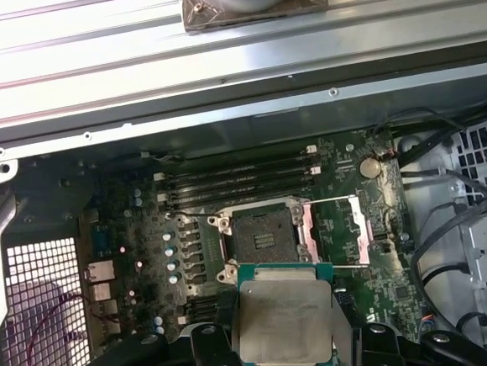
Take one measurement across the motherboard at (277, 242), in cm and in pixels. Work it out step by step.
Physical size ≈ 30.5 cm
Edge pixels: (91, 255), (410, 233)
Size in the image = sqrt((410 - 91)^2 + (255 - 233)^2) = 320 px
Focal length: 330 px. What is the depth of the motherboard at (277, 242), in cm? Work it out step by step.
Distance from the camera = focal length * physical size / size in the image = 330 * 30.5 / 320 = 31.5 cm
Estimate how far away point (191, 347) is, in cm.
10.2
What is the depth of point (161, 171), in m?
0.33
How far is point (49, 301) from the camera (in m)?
0.25
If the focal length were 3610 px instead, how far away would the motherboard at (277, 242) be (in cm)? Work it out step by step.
Distance from the camera = focal length * physical size / size in the image = 3610 * 30.5 / 320 = 344.1 cm
